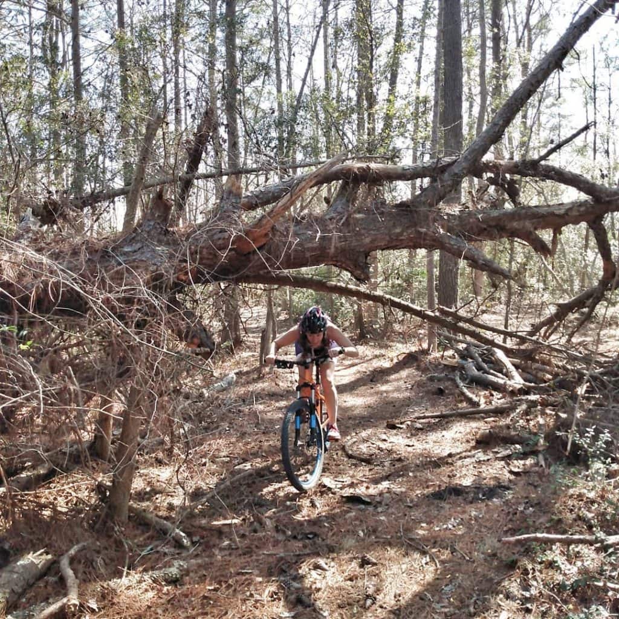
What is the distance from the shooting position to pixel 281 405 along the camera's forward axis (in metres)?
8.84

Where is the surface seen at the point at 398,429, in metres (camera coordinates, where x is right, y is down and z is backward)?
(1.19, 1.60, -7.58)

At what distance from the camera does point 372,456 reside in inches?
261

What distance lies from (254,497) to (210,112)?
3.63 metres

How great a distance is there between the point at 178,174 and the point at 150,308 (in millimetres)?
1446

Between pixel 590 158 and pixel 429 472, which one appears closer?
pixel 429 472

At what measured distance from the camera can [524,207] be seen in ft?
19.3

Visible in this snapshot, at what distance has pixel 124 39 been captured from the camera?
11.6 m

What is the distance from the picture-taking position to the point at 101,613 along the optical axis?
12.3 ft

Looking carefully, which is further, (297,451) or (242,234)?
(297,451)

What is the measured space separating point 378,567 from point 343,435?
120 inches

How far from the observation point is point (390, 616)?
150 inches

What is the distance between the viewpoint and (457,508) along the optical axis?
5277 mm

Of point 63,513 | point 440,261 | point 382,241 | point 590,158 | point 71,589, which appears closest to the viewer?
point 71,589

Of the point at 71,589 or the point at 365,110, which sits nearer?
the point at 71,589

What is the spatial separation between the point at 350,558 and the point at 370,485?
143 centimetres

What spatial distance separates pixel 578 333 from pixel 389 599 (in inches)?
439

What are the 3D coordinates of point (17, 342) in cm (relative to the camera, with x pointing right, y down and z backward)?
(-209, 24, -406)

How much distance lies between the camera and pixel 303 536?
486cm

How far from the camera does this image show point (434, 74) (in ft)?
40.4

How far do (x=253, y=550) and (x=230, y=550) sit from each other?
0.20 m

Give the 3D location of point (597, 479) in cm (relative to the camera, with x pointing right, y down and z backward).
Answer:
(247, 146, -488)

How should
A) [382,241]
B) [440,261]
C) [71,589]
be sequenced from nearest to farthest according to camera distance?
[71,589]
[382,241]
[440,261]
